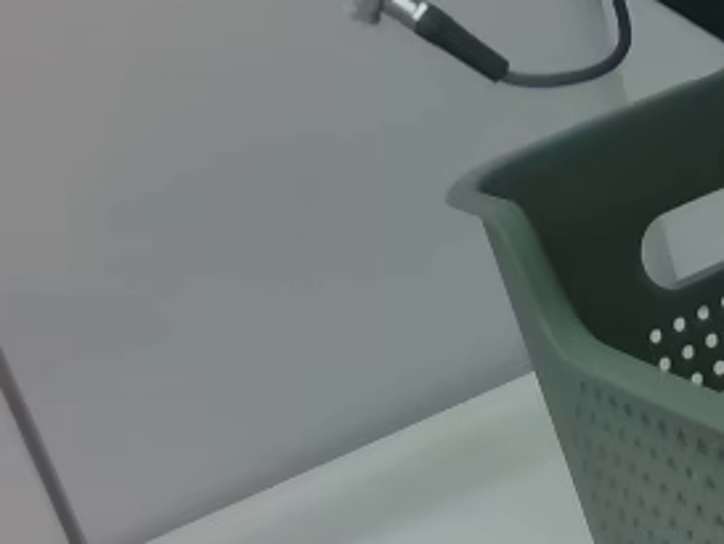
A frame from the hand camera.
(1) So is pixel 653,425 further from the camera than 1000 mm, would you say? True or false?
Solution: False.
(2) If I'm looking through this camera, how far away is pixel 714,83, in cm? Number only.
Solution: 53.7
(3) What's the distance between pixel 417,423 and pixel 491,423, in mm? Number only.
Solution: 70
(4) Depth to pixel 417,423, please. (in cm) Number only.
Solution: 92.7
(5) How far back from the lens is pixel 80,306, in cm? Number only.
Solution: 86.0
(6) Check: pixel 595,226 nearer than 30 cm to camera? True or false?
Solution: False.
